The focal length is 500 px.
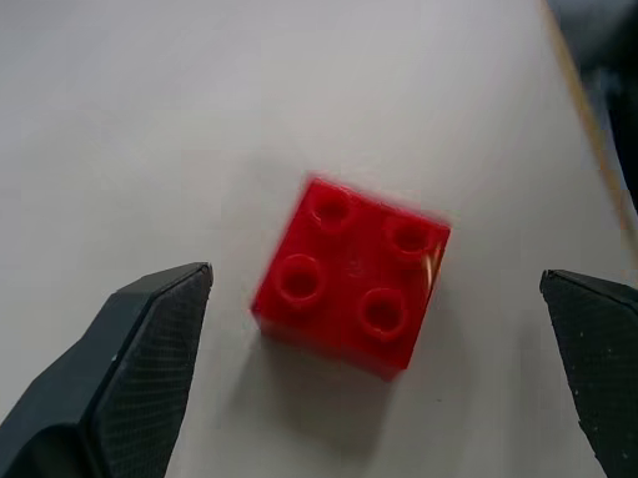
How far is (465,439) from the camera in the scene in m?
0.11

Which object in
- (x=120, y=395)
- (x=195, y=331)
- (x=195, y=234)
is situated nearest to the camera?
(x=120, y=395)

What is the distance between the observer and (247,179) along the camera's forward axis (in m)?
0.14

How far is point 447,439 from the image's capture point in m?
0.11

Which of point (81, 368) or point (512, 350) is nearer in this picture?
point (81, 368)

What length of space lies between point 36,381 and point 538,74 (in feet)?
0.53

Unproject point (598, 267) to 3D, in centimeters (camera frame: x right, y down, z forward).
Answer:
(7.4, 0.8, 12.5)

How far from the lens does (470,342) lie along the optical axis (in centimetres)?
11.3

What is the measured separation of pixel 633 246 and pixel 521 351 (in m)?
0.05

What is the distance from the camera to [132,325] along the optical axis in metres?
0.07

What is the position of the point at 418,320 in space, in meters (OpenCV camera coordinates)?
(0.020, 0.016, 0.096)

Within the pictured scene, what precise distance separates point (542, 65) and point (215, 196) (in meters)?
0.12

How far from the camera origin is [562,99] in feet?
0.51

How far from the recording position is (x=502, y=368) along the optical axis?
11.1 cm

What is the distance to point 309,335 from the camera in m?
0.10

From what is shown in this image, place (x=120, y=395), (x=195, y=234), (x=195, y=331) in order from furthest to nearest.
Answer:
1. (x=195, y=234)
2. (x=195, y=331)
3. (x=120, y=395)

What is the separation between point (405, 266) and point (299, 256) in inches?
0.85

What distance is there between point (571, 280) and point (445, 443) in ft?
0.15

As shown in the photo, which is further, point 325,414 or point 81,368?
point 325,414

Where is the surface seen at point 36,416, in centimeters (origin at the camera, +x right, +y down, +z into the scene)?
(-3.3, 2.1, 5.7)

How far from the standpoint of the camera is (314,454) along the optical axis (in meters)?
0.11

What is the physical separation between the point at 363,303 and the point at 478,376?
0.122 ft

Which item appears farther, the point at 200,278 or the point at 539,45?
the point at 539,45
